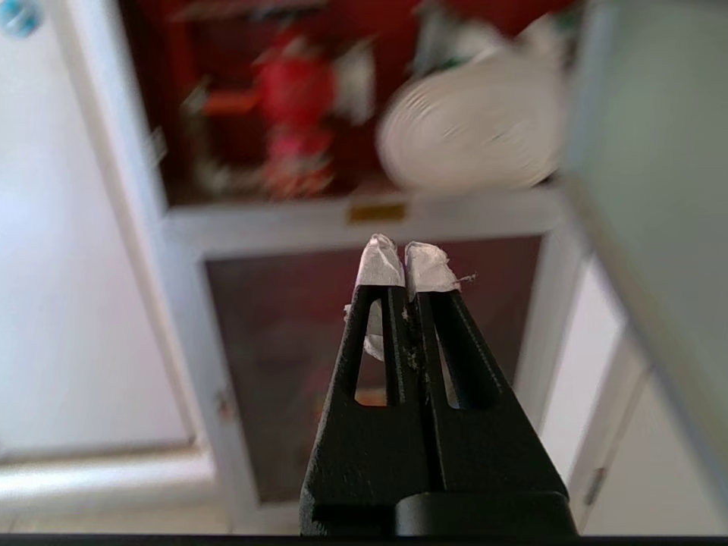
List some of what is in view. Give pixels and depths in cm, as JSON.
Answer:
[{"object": "cabinet", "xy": [365, 216], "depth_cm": 74.4}, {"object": "hose", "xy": [472, 129], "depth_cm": 71.7}]

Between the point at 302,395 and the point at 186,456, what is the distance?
58.3cm

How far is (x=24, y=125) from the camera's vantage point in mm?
833

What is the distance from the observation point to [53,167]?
0.88 metres

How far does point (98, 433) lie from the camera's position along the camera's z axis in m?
1.27

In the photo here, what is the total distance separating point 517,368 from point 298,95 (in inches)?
25.16

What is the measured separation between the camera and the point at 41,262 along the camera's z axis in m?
0.98

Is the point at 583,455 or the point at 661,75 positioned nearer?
the point at 661,75

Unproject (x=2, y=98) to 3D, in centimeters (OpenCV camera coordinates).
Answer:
(-61.4, -29.5, 80.6)

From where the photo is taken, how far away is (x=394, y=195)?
74.1 centimetres

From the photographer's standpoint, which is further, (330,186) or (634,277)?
(330,186)

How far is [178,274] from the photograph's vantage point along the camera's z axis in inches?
30.14

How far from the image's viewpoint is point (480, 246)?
2.578ft

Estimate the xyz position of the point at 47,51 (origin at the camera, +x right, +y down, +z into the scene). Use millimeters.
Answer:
(-518, -361, 776)

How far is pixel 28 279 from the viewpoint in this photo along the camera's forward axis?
99.4 centimetres

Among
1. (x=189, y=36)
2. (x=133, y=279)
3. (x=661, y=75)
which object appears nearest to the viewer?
(x=661, y=75)

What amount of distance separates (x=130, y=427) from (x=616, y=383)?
1.16 metres

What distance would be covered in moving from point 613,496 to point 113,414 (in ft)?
3.78
